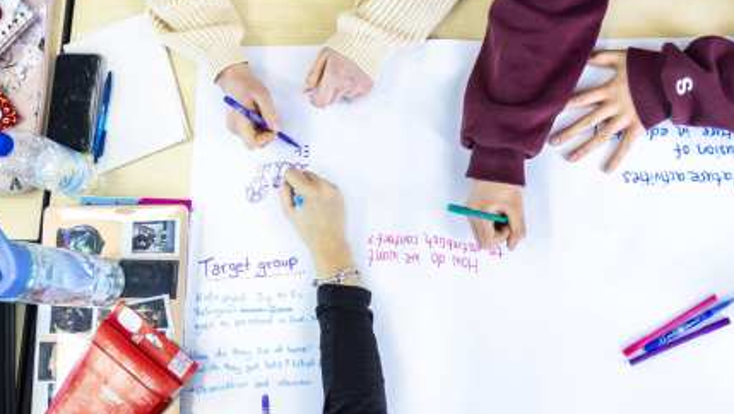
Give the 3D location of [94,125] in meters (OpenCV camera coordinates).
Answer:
(-0.34, -0.10, 1.06)

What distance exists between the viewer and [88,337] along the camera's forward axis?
1.01 m

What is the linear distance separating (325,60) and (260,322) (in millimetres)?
325

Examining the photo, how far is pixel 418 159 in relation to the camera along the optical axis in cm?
101

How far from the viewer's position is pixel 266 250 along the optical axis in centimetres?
101

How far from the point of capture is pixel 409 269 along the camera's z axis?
3.23 feet

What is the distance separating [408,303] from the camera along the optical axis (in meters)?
0.98

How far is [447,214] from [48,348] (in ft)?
1.67

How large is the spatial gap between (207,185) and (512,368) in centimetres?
43

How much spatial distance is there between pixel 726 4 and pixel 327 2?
1.58ft

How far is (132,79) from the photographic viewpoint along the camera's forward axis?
1078 millimetres

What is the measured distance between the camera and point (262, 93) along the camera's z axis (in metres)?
1.02

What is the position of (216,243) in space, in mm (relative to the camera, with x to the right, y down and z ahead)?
(-183, 45, 1022)

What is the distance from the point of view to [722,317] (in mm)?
931

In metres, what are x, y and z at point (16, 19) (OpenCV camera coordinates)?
(-0.45, -0.24, 1.08)

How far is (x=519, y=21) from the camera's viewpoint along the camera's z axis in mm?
944

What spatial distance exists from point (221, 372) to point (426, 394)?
0.80 feet

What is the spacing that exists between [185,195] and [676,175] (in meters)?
0.59
